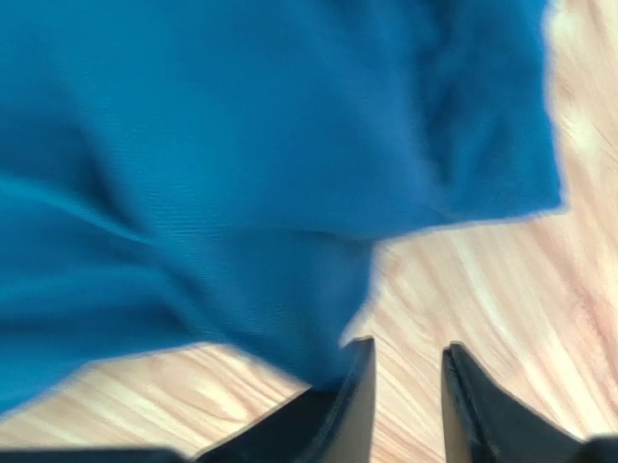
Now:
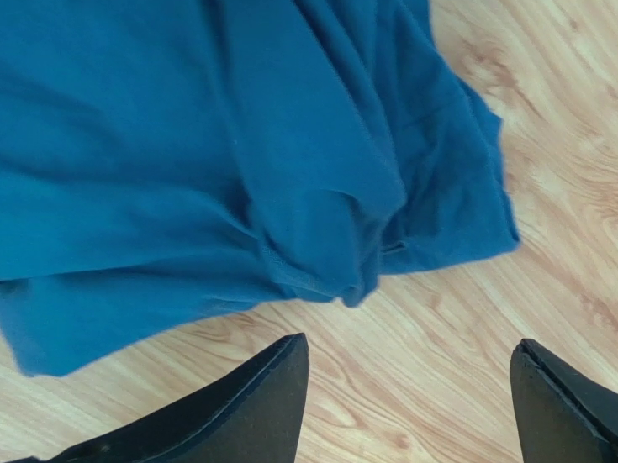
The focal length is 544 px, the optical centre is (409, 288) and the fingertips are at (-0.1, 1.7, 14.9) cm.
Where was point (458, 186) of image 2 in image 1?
[490, 111]
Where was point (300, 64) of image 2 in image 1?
out of view
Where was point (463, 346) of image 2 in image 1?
[415, 331]
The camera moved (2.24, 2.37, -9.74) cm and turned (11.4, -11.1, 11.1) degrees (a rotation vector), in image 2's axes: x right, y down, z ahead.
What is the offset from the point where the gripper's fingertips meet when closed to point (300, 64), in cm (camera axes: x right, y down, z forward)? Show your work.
Match in image 1: out of view, so can't triangulate
Depth by eye ≈ 19.5 cm
Right of the camera = (x - centre x) * depth / focal length = (300 - 409) * 19.5 / 544 = -3.9 cm
Down from the camera = (y - centre y) * depth / focal length = (64 - 288) * 19.5 / 544 = -8.0 cm
Offset = (right, down, depth) - fingertips = (-3.9, -8.0, 19.5) - (-0.1, 1.7, 14.9) = (-3.8, -9.7, 4.6) cm
Between the fingers? no
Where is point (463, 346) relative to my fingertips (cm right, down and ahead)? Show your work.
Match in image 1: (415, 331)
Lens distortion: small
Without the rotation = (415, 331) rotated by (-11.4, 11.1, -11.1) degrees = (544, 432)
Shift in y = 432 - 346 = 86 px
Pixels from centre = 432 - 288 = 144 px
Depth = (focal length * move down - pixels from centre * move ahead) / shift = (544 * 2.37 - 144 * (-9.74)) / 86 = (1289.28 - (-1402.56)) / 86 = 2691.84 / 86 = 31.3 cm
Right of the camera = (x - centre x) * depth / focal length = (463 - 409) * 31.3 / 544 = 3.1 cm
Down from the camera = (y - centre y) * depth / focal length = (346 - 288) * 31.3 / 544 = 3.3 cm
Offset = (right, down, depth) - fingertips = (3.1, 3.3, 31.3) - (-0.1, 1.7, 14.9) = (3.2, 1.6, 16.4) cm
Between the fingers? no
